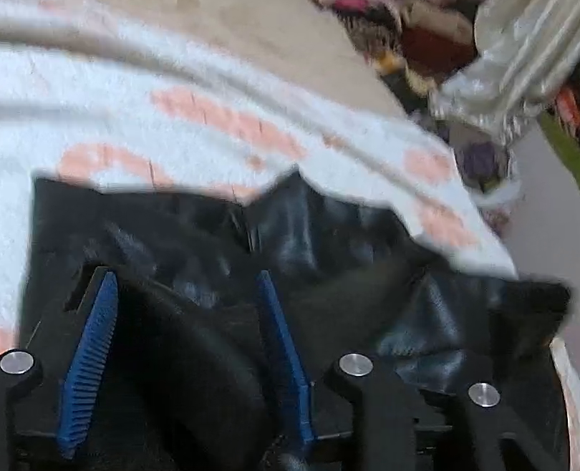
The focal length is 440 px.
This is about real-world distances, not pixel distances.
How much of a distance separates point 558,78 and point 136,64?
1848 millimetres

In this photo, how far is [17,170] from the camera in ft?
0.771

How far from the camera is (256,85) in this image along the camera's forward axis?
51.0 centimetres

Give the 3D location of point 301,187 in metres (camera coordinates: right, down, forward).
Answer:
(0.010, -0.038, 0.354)

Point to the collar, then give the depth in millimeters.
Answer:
(294, 192), 346 millimeters

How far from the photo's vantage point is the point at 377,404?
0.074 m

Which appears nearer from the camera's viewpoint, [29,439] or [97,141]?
[29,439]

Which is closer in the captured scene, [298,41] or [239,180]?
[239,180]

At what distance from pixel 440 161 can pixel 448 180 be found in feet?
0.143

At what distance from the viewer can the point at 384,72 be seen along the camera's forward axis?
156.4 cm

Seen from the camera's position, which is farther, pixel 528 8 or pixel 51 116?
pixel 528 8

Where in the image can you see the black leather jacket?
(330,235)

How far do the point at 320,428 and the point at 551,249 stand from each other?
1885 millimetres

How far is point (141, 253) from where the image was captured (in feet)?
0.686

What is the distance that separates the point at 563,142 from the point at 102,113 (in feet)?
6.224

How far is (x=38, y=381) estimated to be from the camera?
0.217 ft

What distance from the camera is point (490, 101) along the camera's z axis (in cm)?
167.5

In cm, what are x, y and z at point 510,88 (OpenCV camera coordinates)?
(96.4, -56.3, 162.6)

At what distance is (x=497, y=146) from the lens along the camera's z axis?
1.599 metres
